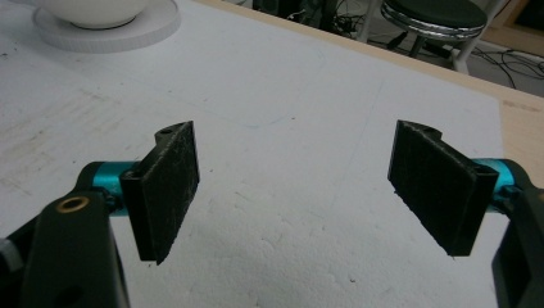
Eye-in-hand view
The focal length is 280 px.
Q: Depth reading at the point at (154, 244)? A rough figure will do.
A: 0.08 meters from the camera.
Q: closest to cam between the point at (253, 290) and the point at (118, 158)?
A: The point at (253, 290) is closer.
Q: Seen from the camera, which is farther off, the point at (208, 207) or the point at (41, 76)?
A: The point at (41, 76), by depth.
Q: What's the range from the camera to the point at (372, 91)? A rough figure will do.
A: I'd say 0.30 meters.
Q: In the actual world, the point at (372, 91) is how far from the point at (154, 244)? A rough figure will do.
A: 0.28 meters or so.
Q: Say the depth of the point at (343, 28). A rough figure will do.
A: Maybe 1.91 meters.
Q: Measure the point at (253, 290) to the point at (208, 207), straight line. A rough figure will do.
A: The distance is about 0.06 meters.
